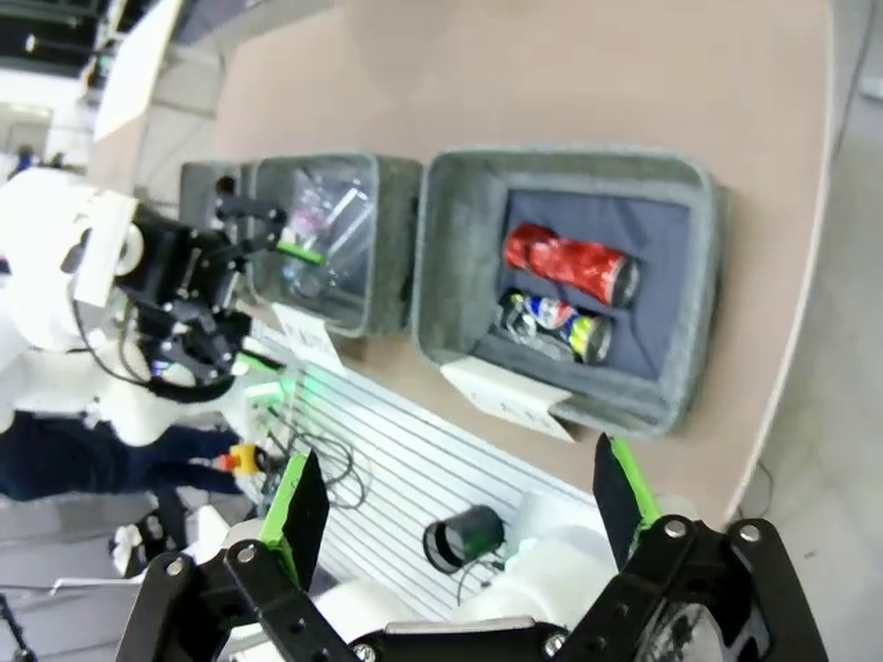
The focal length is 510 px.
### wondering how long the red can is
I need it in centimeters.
around 13.5 cm

